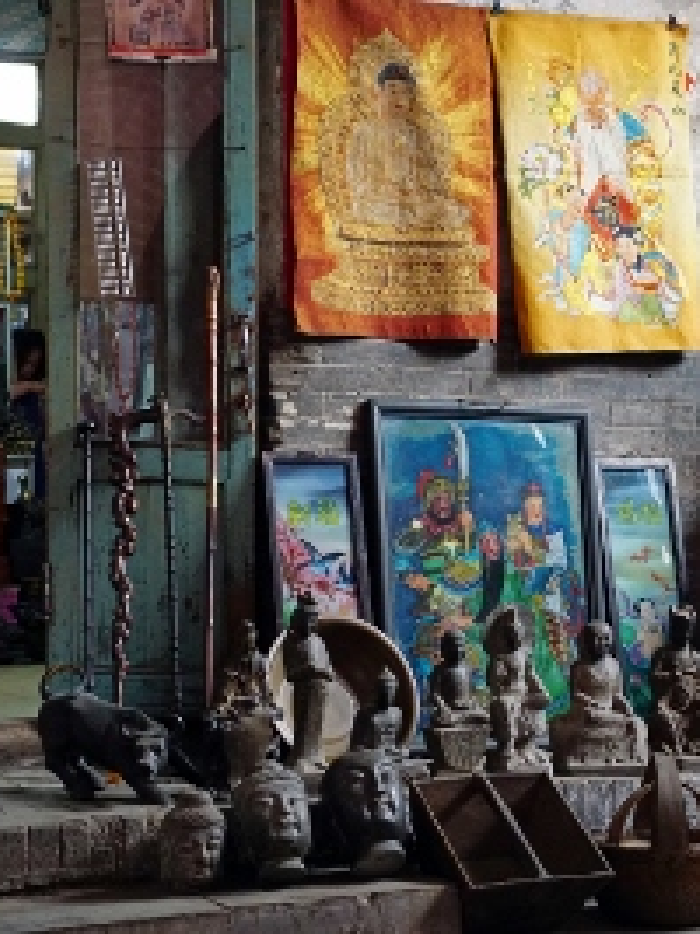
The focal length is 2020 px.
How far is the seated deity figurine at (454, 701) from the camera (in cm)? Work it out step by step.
Opposite edges: (457, 630), (457, 772)
Real span ≈ 35.3 cm
Span in pixels = 772 − 630 = 142 px
Depth = focal length × real span / span in pixels = 2020 × 35.3 / 142 = 502.2 cm
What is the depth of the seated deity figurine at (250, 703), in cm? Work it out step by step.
Opposite edges: (243, 621), (264, 760)
Real span ≈ 33.7 cm
Span in pixels = √((264 − 243)² + (760 − 621)²) = 141 px
Depth = focal length × real span / span in pixels = 2020 × 33.7 / 141 = 482.8 cm
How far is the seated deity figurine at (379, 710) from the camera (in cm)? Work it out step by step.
Opposite edges: (385, 668), (375, 749)
Real span ≈ 19.7 cm
Span in pixels = √((385 − 375)² + (749 − 668)²) = 82 px
Depth = focal length × real span / span in pixels = 2020 × 19.7 / 82 = 485.3 cm
